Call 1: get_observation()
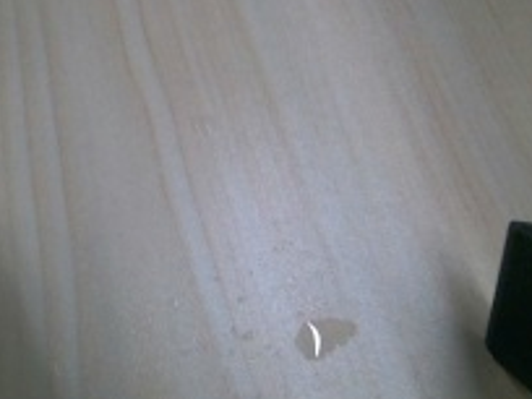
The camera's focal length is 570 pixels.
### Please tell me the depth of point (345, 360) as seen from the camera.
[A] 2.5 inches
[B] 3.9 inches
B

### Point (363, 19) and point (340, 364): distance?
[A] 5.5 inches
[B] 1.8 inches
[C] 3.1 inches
C

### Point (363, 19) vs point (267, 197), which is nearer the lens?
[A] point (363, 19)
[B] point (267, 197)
B

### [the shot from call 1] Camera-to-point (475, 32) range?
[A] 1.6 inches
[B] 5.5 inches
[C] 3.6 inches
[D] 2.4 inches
B

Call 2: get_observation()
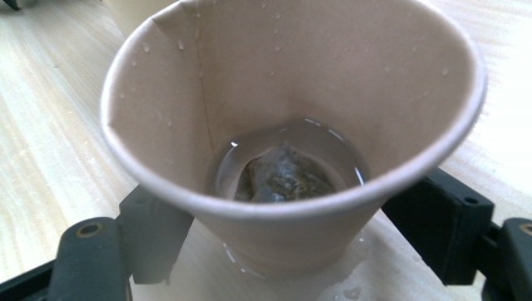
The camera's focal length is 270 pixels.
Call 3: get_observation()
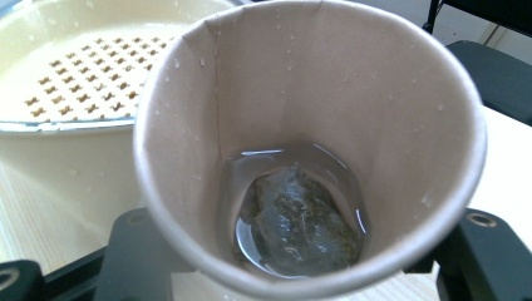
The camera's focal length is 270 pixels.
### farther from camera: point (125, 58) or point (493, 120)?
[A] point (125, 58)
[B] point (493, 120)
B

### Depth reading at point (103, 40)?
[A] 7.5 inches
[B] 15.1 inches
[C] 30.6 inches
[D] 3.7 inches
A

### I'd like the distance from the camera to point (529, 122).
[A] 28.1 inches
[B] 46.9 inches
A

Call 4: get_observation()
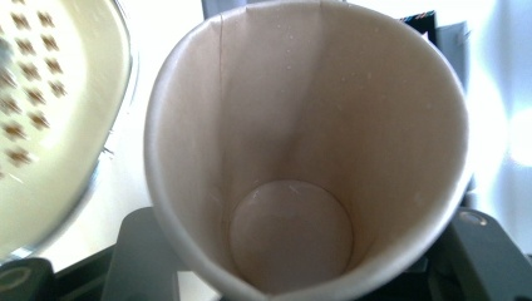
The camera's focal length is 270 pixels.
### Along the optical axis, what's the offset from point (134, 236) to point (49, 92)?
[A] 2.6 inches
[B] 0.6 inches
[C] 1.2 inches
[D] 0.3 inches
A

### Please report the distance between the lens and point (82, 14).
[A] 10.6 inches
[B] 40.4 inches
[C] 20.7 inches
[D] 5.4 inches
D

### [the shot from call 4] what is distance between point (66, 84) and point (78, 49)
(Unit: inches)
0.8 inches

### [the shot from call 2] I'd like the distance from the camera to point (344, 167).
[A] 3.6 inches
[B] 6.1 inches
A

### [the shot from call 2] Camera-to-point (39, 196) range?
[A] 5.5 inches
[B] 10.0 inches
A

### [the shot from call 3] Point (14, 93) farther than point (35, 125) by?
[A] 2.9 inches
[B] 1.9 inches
B

